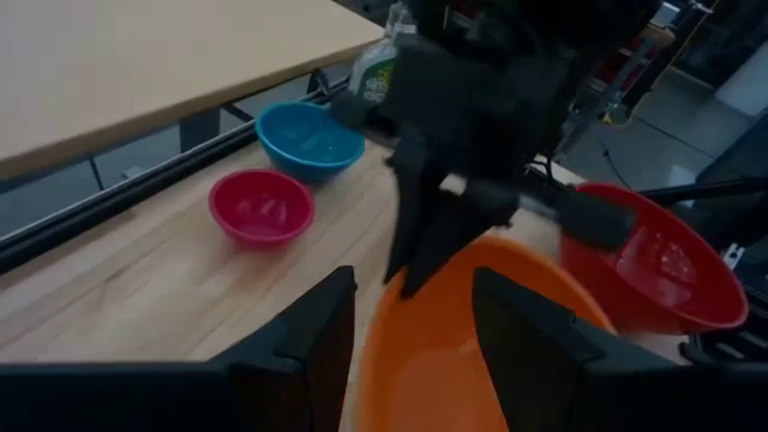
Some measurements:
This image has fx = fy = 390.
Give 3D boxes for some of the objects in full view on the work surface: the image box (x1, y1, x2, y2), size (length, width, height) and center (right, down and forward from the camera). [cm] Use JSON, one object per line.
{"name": "red bowl", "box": [209, 169, 314, 248], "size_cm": [11.8, 10.7, 5.6], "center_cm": [-14.5, 0.0, 47.0]}

